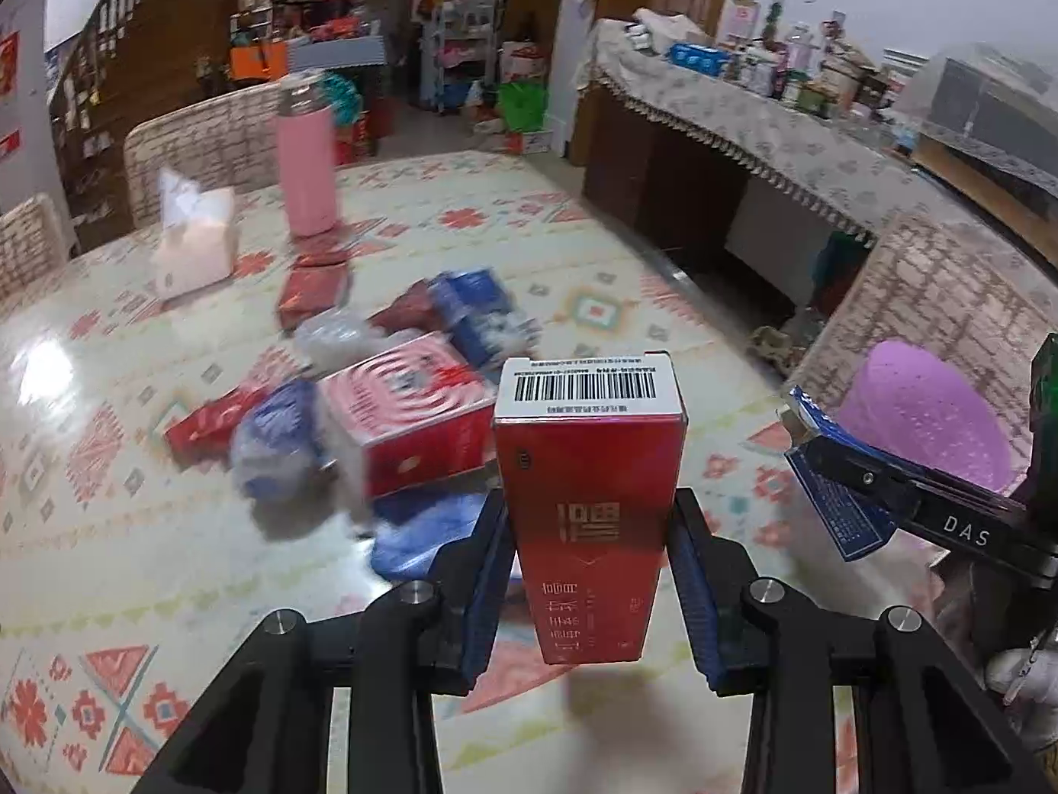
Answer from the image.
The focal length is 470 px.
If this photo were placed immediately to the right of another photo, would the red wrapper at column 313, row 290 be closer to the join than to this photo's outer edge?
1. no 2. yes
2.
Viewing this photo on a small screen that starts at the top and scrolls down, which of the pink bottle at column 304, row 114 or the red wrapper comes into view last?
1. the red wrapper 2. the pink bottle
1.
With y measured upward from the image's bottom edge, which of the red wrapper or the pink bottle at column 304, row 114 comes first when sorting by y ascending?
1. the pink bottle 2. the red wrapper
2.
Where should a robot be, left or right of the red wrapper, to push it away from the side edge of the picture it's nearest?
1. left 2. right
1.
